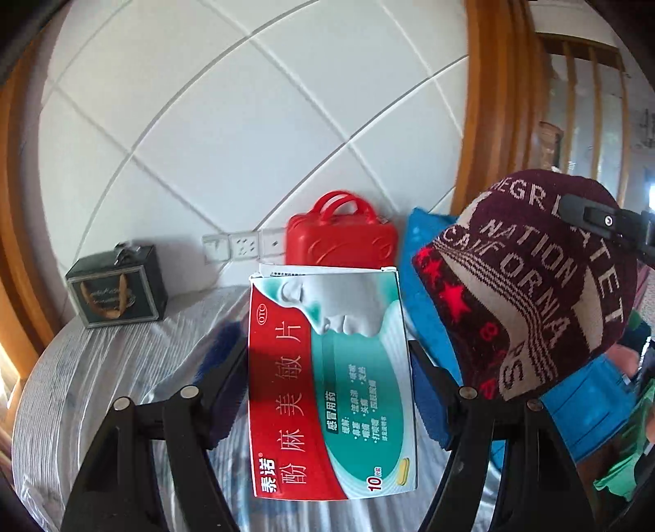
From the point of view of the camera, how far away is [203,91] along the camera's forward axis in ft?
1.417

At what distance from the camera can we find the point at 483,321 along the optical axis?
13.6 centimetres

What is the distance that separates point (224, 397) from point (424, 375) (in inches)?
2.76

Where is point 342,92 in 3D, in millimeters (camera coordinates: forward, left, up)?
(555, -45, 505)

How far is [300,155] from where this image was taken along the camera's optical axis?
0.613 metres

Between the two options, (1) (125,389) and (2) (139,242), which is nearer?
(1) (125,389)

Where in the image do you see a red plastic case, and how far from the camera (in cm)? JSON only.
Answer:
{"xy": [340, 237], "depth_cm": 58.7}

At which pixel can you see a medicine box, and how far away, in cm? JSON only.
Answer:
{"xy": [328, 381], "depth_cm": 8.8}

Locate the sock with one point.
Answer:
(532, 287)

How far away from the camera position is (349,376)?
8.9 cm

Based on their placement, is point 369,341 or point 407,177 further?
point 407,177

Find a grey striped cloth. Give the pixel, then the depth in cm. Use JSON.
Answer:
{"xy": [122, 368], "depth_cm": 39.9}

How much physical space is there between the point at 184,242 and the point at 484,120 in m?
1.033

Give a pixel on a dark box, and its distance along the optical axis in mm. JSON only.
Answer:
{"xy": [118, 287], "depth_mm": 461}

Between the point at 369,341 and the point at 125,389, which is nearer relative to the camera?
the point at 369,341

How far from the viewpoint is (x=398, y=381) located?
0.089 metres

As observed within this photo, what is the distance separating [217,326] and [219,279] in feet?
0.588

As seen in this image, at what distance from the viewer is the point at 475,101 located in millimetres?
585

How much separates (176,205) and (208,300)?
0.282 metres

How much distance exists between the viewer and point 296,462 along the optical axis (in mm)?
71

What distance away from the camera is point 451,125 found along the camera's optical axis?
2.333ft

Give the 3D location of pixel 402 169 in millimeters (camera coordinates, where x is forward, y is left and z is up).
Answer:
(741, -247, 347)
